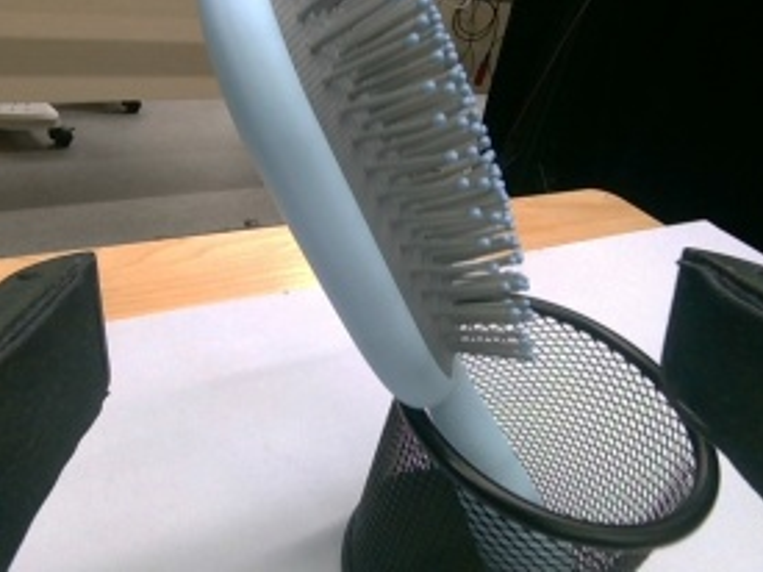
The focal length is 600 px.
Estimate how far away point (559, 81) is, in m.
1.279
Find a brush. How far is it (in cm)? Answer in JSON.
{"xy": [342, 79], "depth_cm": 10.7}
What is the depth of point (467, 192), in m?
0.116
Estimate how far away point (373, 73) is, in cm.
10.8
